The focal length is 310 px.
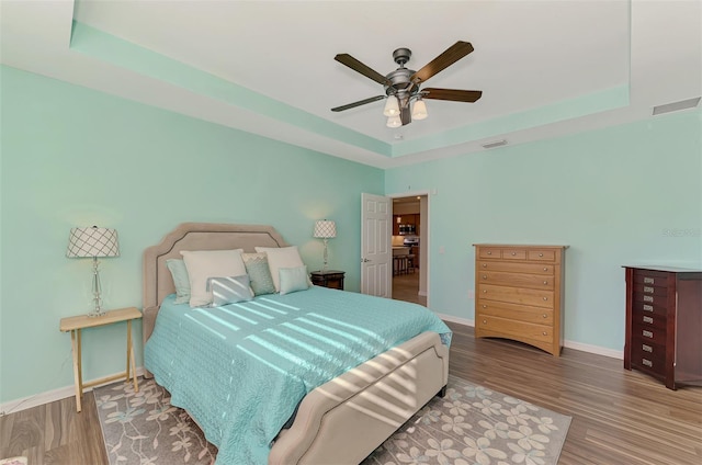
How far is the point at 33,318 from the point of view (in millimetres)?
2420

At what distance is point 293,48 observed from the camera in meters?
2.39

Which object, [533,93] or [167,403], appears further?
[533,93]

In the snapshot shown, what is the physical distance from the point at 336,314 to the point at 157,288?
71.8 inches

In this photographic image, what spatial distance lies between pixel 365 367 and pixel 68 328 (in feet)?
7.30

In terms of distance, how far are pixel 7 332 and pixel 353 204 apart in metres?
4.05

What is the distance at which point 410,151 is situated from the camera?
4633 millimetres

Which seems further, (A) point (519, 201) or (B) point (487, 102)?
(A) point (519, 201)

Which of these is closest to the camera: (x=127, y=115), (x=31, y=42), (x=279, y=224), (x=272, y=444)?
(x=272, y=444)

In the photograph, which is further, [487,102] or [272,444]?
[487,102]

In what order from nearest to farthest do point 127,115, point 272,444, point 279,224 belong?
point 272,444 < point 127,115 < point 279,224

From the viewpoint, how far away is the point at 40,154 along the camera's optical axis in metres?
2.44

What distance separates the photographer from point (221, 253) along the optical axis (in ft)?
9.98

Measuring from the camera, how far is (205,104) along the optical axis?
115 inches

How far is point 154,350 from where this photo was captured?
2656mm

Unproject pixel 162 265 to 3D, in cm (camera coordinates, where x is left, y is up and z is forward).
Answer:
(183, -33, 300)

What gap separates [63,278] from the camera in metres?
2.54

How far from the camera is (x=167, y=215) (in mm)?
3113

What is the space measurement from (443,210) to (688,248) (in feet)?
8.83

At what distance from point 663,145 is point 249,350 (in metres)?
4.36

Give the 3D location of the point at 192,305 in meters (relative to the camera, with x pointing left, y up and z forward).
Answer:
(1.37, -0.63, 2.66)

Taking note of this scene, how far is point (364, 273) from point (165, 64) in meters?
3.76

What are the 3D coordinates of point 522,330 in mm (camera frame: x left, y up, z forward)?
(-2045, -1170, 3672)
